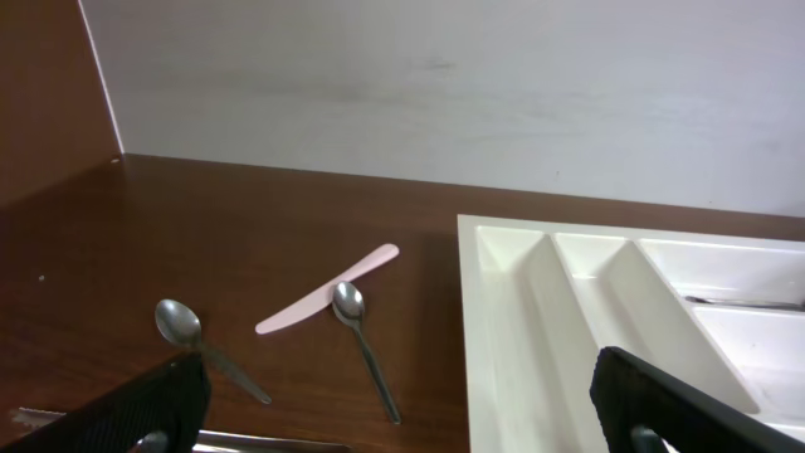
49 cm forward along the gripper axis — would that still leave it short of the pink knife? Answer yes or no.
no
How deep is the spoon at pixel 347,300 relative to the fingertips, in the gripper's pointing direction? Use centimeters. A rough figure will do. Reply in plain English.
22 cm along the approach axis.
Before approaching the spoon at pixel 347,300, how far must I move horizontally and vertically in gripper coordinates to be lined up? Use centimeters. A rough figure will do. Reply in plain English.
Shift 5 cm left and 14 cm down.
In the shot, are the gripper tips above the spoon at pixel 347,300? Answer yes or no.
No.
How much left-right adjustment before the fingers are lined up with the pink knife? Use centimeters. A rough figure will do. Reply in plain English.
8 cm left, more or less.
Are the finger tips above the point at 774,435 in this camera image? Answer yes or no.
Yes.
